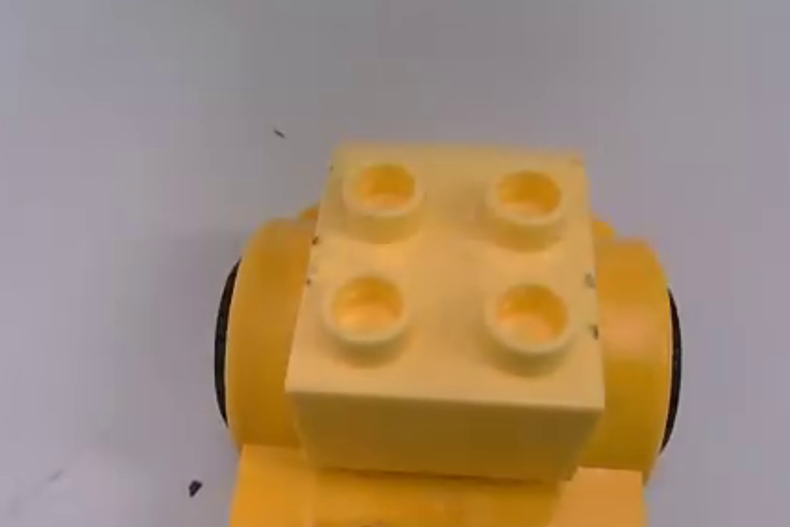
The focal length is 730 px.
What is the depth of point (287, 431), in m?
0.092
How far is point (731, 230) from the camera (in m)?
0.138
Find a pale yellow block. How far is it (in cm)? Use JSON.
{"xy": [444, 428], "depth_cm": 7.7}
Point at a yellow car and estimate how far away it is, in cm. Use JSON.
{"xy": [617, 511], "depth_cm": 8.9}
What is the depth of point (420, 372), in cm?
7.4
